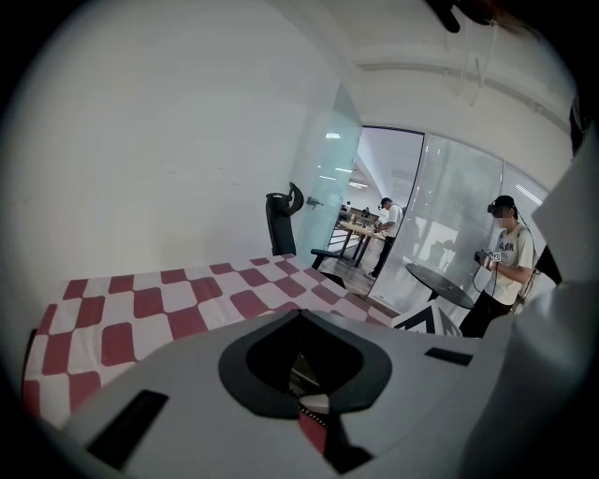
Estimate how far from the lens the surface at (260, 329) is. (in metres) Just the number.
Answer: 0.07
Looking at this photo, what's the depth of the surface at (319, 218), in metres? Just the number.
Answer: 1.71
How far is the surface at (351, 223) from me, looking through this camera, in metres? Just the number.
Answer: 3.14
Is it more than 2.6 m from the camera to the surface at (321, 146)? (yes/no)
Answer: No
